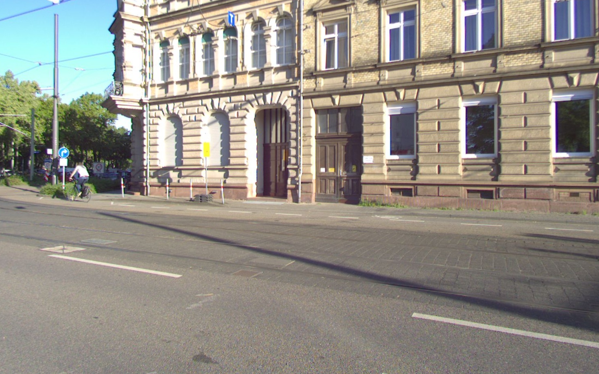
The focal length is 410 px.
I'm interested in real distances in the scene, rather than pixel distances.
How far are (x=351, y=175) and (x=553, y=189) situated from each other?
22.0 ft

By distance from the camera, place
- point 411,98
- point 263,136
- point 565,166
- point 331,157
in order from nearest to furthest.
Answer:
1. point 565,166
2. point 411,98
3. point 331,157
4. point 263,136

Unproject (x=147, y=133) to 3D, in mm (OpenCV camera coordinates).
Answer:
(-8035, -2727, 20739)

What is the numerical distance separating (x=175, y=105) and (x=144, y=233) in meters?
12.0

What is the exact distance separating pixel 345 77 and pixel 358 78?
57cm

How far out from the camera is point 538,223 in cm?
1226

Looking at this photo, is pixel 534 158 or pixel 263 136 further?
pixel 263 136

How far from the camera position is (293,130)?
683 inches

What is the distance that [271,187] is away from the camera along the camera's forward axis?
19.3 meters

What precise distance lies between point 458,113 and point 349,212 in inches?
200

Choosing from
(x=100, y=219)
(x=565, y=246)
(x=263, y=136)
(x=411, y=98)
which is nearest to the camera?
(x=565, y=246)

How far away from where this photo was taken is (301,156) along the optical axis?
1711 cm

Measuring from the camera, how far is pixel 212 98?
62.7 feet

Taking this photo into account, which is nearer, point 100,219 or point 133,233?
point 133,233

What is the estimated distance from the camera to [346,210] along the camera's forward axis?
15333 millimetres

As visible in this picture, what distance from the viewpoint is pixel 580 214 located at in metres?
13.2

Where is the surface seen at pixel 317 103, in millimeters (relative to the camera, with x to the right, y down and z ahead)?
(730, -3386, 16830)

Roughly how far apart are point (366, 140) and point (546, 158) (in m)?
5.86

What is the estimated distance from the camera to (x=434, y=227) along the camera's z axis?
11.1 metres

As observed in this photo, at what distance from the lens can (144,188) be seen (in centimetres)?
2078

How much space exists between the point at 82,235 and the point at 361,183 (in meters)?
10.7

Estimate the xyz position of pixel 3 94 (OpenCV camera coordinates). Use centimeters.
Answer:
(-4167, -1250, 5307)
